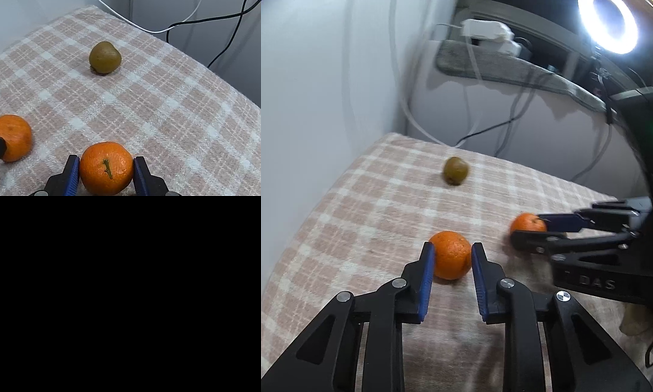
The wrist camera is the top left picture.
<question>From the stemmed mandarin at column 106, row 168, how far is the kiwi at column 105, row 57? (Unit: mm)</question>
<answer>110</answer>
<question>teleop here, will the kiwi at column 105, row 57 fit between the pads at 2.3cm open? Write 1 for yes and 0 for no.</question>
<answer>0</answer>
